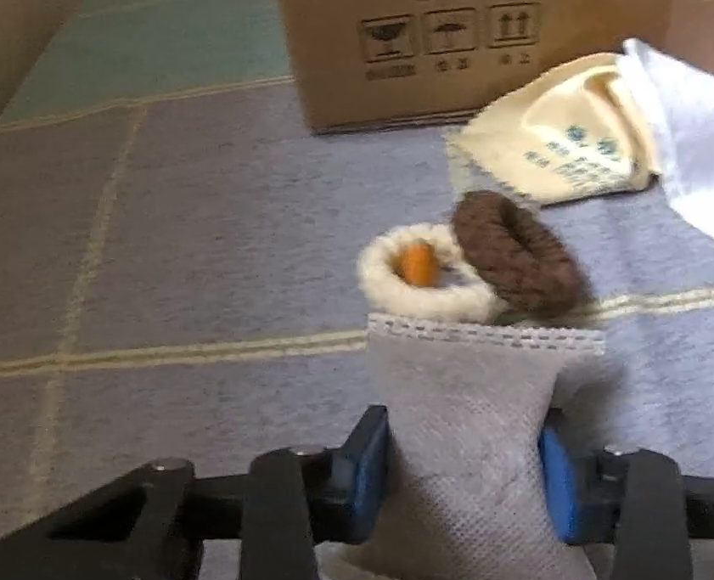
1. Need the camera-distance difference: the spot at 565,98 minus the grey fabric pouch at 474,432. I need it in cm.
8.8
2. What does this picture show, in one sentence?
A gripper holds a grey fabric pouch over a cloth-covered surface, with two knitted rings, a pale yellow printed item, a white item and a cardboard box beyond it.
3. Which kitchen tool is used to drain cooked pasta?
A colander
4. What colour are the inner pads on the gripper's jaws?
The inner pads are blue.
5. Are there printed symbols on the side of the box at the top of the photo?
Yes, there are printed symbols on the side of the box.
6. Q: distance between the grey fabric pouch at 474,432 and the spot at 252,303 (cm)?
10.0
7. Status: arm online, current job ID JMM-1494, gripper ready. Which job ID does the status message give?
JMM-1494
